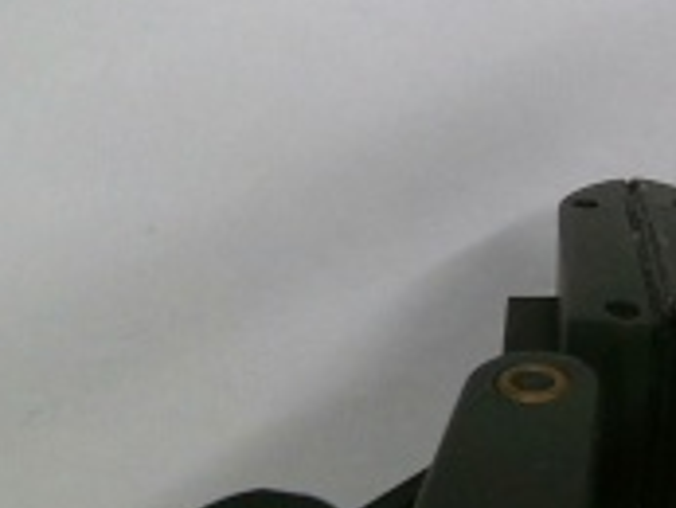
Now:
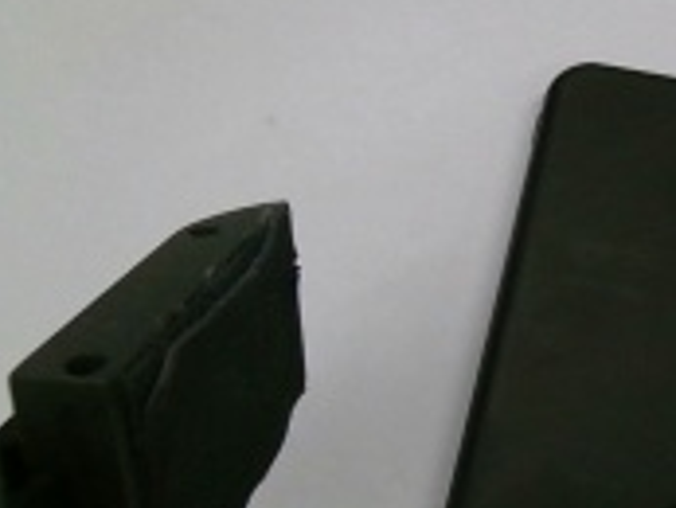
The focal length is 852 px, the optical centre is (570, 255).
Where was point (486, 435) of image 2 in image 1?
out of view
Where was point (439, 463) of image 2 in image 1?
out of view
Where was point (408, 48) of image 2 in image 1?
out of view
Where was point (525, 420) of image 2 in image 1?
out of view
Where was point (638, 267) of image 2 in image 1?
out of view
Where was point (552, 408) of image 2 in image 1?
out of view
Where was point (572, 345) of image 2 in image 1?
out of view
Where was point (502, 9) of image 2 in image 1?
out of view
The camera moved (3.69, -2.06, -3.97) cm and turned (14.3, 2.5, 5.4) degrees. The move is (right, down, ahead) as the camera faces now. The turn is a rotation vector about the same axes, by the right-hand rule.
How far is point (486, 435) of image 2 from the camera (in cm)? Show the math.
Match in image 1: out of view, so can't triangulate
Depth by eye ≈ 15.5 cm
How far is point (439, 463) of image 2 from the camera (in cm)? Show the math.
Match in image 1: out of view, so can't triangulate
Depth by eye ≈ 16.2 cm
